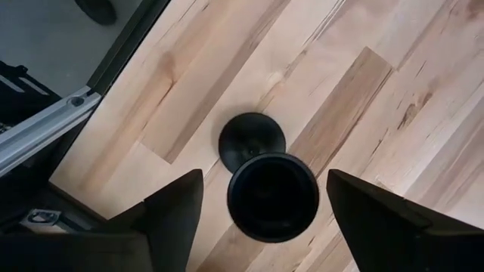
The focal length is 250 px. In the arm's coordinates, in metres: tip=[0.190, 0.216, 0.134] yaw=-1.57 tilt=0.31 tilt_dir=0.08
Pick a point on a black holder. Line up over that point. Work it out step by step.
Black holder: at (273, 193)
Going straight down, the gripper lands at: (270, 177)
Offset right in the image ≈ 0.000 m
Offset up in the image ≈ -0.003 m
Image right, in the arm's axes = (cos(yaw), sin(yaw)) = (cos(-1.57), sin(-1.57)) = (0.001, -1.000)
Image up, in the arm's axes = (-sin(yaw), cos(yaw)) = (1.000, 0.001)
Move = offset right × image right + offset up × image up = 0.000 × (0.001, -1.000) + (-0.003) × (1.000, 0.001) = (-0.003, 0.000) m
Goal = tip + move = (0.190, 0.216) + (-0.003, 0.000) = (0.187, 0.216) m
Length of the move = √((-0.003)² + 0.000²) = 0.003 m
Lined up already (within 0.02 m)? 0.003 < 0.02, so yes
